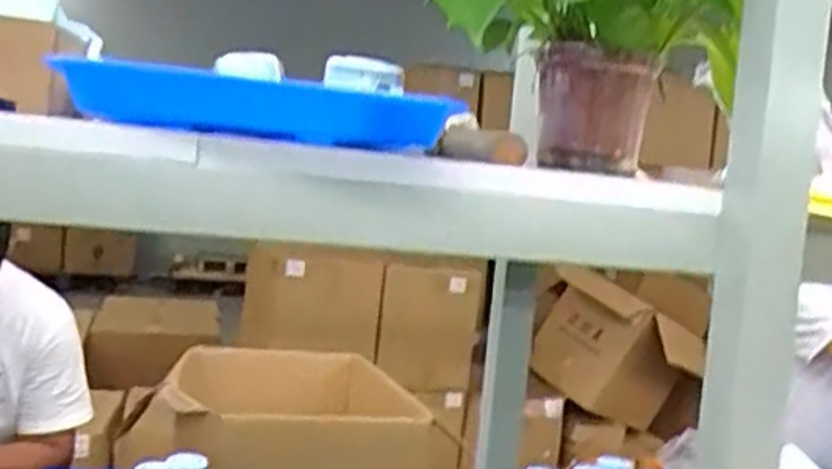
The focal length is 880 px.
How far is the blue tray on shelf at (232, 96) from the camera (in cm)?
53.7
